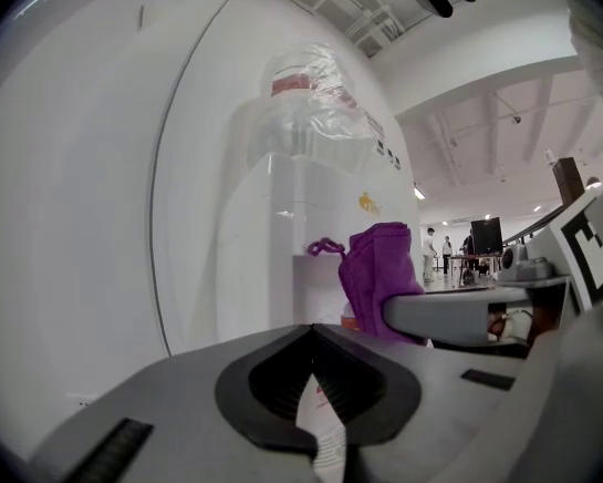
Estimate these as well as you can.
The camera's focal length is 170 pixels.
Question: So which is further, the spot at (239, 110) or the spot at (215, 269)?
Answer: The spot at (239, 110).

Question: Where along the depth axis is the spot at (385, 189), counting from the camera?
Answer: 91.6 centimeters.

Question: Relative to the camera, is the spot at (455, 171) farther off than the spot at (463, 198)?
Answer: Nope.

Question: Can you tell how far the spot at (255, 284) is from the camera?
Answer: 14.7 centimeters.

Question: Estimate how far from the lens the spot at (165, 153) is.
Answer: 29.3 centimeters.

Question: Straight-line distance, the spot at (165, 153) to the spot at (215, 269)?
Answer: 29.1 centimeters.

